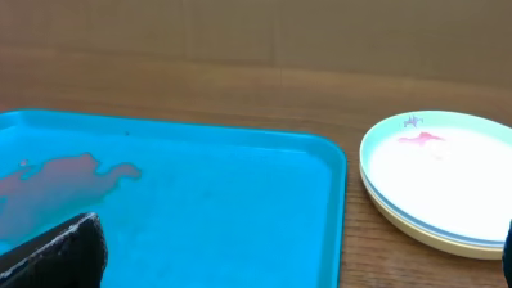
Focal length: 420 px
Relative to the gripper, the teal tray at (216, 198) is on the left.
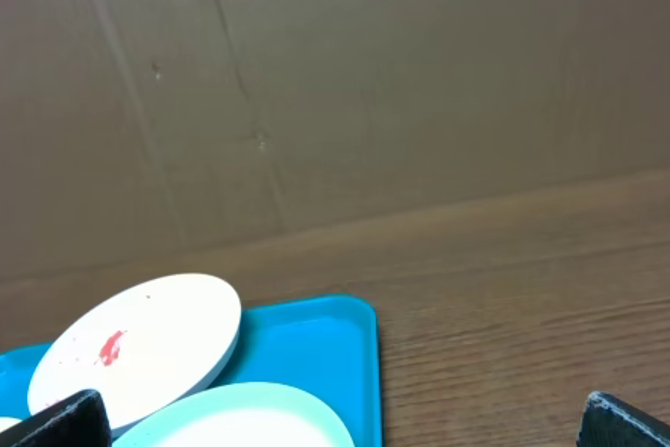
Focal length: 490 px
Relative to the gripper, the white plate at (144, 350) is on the left.
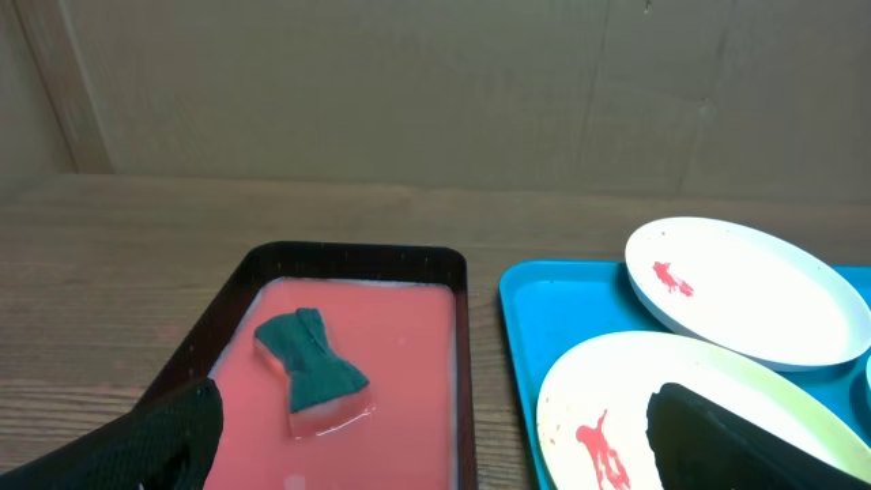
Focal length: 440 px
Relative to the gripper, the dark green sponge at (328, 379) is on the left.
